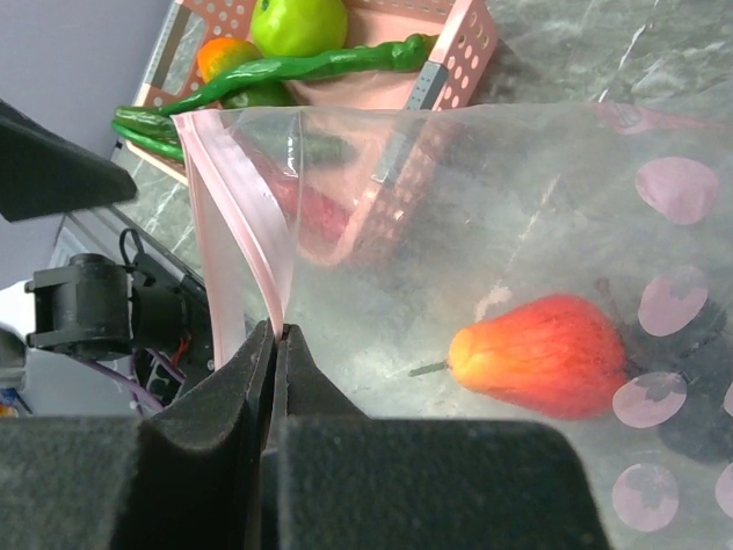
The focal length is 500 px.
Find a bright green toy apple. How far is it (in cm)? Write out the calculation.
Position in the image: (297, 19)
Edges: (251, 24), (346, 24)
Size in pixels = 346 − 251 = 95 px
Physical size ≈ 8.1 cm
Distance = focal length × physical size / size in pixels = 500 × 8.1 / 95 = 42.6 cm
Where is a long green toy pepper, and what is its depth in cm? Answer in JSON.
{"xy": [396, 56], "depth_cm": 38.1}
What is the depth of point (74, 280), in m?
0.421
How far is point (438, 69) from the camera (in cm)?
30.0
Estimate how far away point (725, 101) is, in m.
0.281
